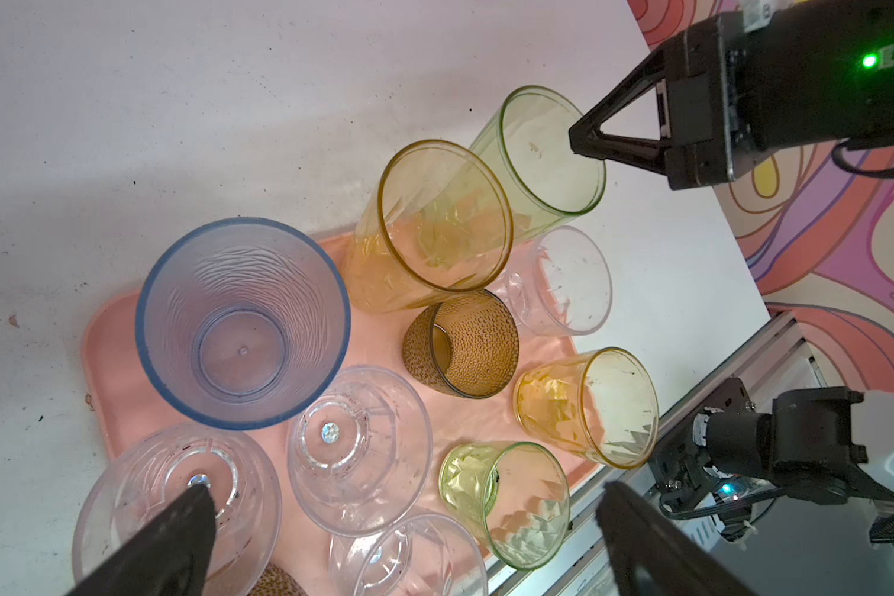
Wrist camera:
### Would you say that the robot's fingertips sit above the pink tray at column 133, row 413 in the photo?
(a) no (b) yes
a

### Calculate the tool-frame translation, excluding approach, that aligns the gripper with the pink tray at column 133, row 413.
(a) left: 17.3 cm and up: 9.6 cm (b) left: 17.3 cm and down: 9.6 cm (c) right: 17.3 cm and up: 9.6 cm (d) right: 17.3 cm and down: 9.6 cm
b

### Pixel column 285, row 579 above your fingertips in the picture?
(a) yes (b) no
b

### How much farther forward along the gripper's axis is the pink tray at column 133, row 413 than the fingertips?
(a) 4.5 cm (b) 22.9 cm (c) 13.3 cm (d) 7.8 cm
c

